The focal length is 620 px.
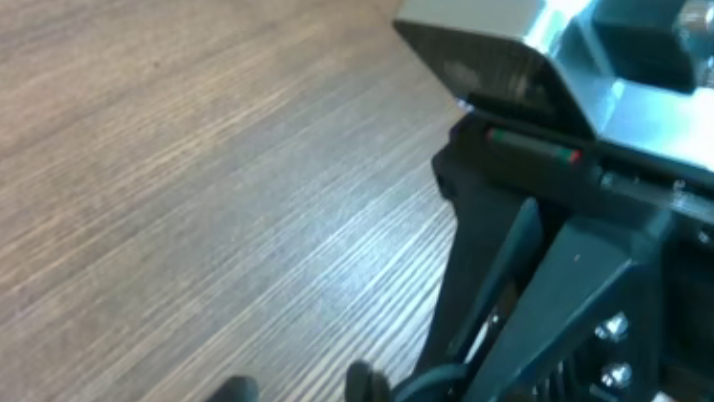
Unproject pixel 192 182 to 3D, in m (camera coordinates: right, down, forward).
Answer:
(-0.090, -0.010, 0.346)

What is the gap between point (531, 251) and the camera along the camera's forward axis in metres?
0.164

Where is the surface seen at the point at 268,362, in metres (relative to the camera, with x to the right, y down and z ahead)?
(-0.044, 0.081, 0.316)

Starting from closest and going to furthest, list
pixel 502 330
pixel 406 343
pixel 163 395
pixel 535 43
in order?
pixel 535 43 → pixel 502 330 → pixel 163 395 → pixel 406 343

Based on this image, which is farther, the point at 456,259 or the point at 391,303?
the point at 391,303

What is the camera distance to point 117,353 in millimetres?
289

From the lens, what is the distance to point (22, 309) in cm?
28.1

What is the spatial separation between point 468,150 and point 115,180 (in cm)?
21.3

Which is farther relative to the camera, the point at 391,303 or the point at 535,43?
the point at 391,303

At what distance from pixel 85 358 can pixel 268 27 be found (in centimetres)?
24.6

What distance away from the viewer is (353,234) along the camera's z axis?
375 mm

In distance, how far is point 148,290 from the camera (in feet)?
1.011

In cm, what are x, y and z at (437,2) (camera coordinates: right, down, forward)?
(1.7, -4.1, 12.8)

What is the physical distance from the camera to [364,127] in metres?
0.421

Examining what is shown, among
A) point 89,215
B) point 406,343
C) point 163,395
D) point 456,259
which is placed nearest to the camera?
point 456,259

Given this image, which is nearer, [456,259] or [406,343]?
[456,259]

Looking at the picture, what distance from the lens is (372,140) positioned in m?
0.418

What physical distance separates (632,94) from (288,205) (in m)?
0.242

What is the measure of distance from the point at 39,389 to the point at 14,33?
0.193 meters

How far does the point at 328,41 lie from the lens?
0.445 m

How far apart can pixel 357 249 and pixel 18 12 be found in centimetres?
23.2

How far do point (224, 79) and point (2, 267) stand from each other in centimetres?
16.7

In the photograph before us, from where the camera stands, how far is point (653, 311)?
0.153 meters
